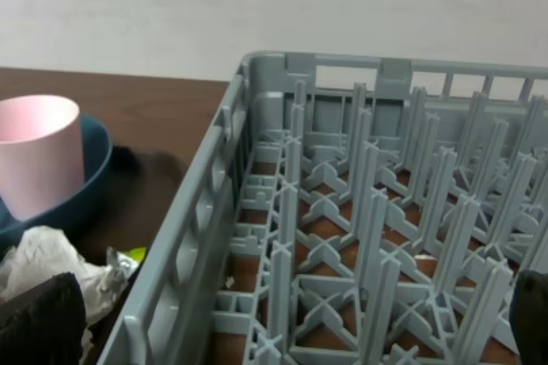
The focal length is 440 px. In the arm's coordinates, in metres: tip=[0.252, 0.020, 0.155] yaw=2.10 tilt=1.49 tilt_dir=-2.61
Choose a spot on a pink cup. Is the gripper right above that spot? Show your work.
Pink cup: pixel (42, 149)
Where the gripper would land: below the picture
Gap right in the picture ≈ -0.170 m
Gap up in the picture ≈ 0.197 m
Picture right, in the arm's axes = (cos(yaw), sin(yaw)) = (cos(2.10), sin(2.10)) = (-0.505, 0.863)
Picture up, in the arm's axes = (-sin(yaw), cos(yaw)) = (-0.863, -0.505)
Move = gap right × picture right + gap up × picture up = -0.170 × (-0.505, 0.863) + 0.197 × (-0.863, -0.505) = (-0.084, -0.246) m
Goal = tip + move = (0.252, 0.020) + (-0.084, -0.246) = (0.168, -0.226) m
Distance to move = √((-0.084)² + (-0.246)²) = 0.260 m
Lined up (within 0.02 m)? 0.260 ≥ 0.02, so no
